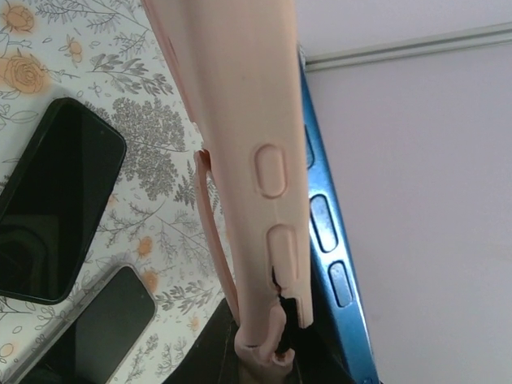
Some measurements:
> Tell me if the black phone at [28, 252] would slide into a 10 centimetres opening without touching the sides.
yes
